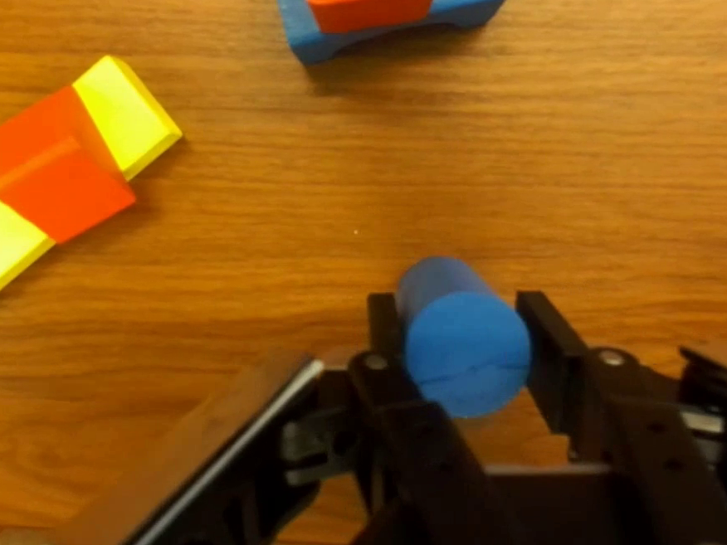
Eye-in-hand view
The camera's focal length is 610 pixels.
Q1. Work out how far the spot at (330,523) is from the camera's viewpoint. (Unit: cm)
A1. 22.5cm

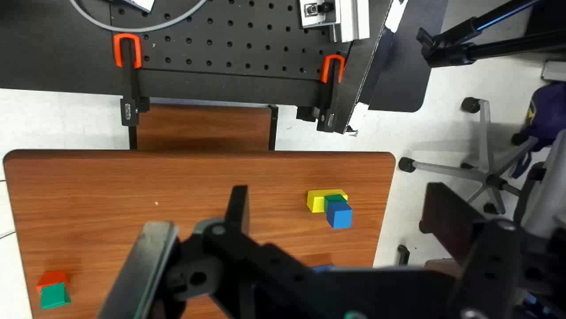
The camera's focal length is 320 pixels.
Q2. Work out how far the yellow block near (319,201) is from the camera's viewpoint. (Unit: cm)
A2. 53.3cm

